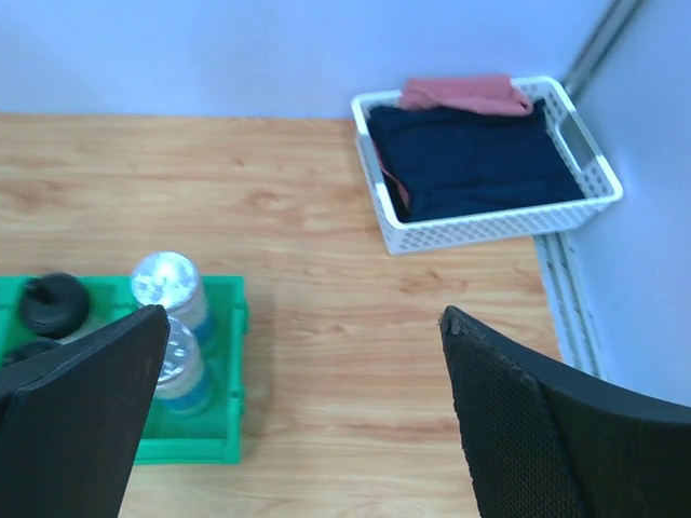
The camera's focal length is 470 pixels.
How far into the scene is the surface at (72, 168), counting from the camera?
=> about 62.0 centimeters
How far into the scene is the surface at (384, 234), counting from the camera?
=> about 59.2 centimeters
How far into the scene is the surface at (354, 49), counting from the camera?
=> about 59.9 centimeters
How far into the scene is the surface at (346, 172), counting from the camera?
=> about 65.8 centimeters
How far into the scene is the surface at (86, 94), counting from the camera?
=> about 63.7 centimeters
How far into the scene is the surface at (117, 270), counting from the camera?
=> about 55.8 centimeters
